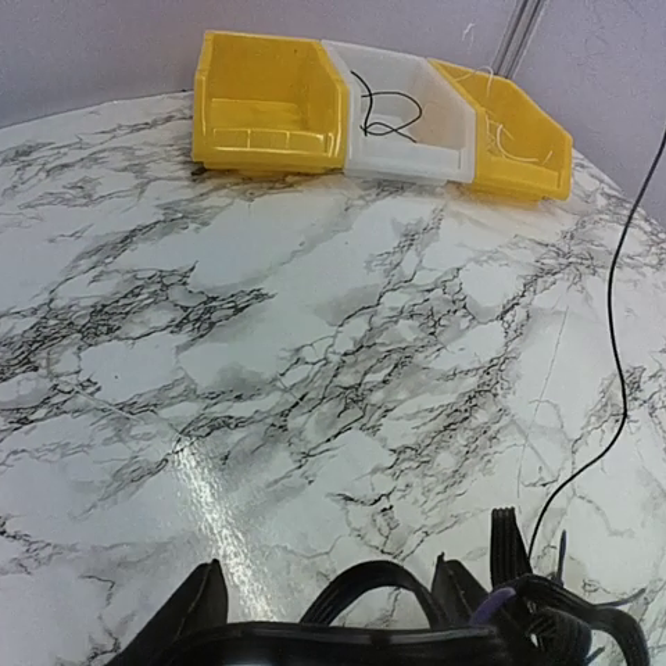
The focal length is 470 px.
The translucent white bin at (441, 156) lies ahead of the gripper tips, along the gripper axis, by 34.6cm.
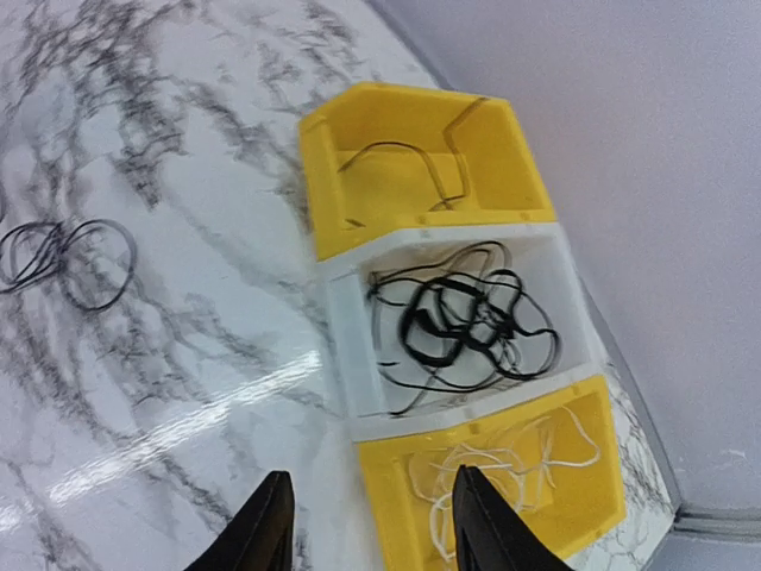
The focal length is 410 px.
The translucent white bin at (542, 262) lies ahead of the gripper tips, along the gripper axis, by 21.5cm.
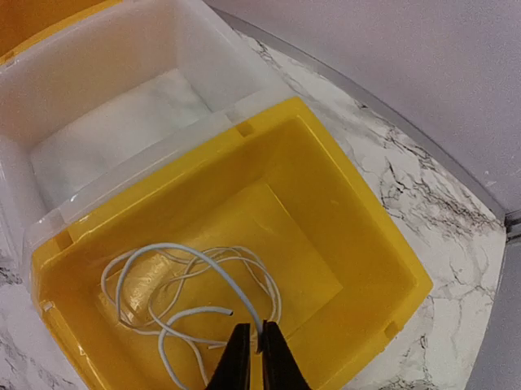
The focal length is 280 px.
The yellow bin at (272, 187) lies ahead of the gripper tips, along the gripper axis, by 11.3cm.
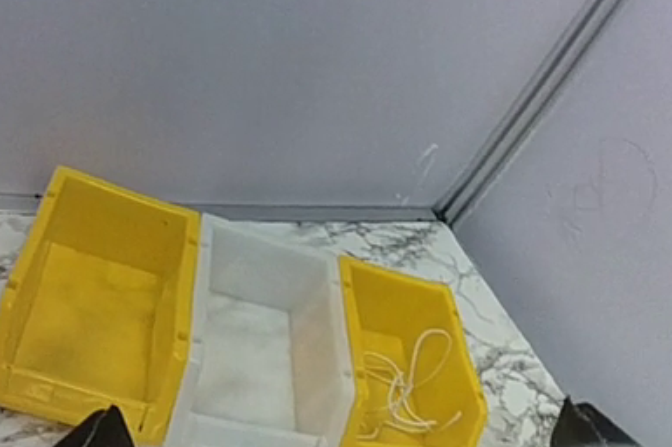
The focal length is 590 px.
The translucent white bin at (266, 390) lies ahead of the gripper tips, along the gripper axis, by 25.4cm.
